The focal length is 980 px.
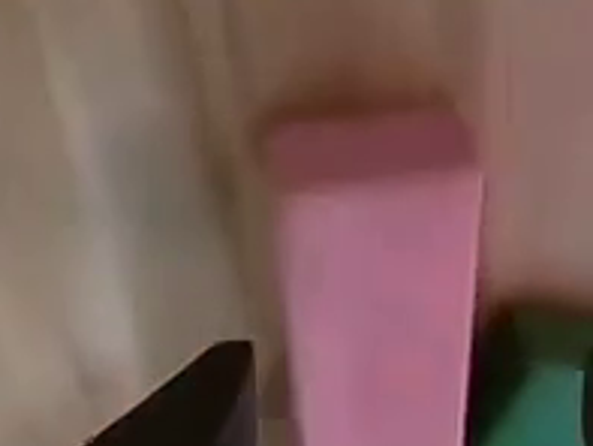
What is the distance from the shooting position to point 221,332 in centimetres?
14.6

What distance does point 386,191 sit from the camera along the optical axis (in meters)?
0.12

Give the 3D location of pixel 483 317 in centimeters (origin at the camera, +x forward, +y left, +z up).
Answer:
(15.4, -3.0, -1.5)

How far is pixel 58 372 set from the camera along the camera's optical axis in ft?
0.48

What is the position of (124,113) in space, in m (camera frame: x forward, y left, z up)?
(0.119, 0.020, 0.013)

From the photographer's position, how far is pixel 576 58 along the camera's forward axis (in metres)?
0.12

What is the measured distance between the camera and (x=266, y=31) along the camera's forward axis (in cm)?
11.5

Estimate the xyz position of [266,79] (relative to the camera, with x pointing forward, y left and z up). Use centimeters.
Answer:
(11.9, 0.3, 1.7)

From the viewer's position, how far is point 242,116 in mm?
122

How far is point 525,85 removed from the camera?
12.7cm

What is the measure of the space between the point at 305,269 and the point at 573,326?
0.188 ft

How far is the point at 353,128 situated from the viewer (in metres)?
0.12

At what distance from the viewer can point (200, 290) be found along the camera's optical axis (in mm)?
140

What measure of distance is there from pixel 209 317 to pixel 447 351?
0.04 meters
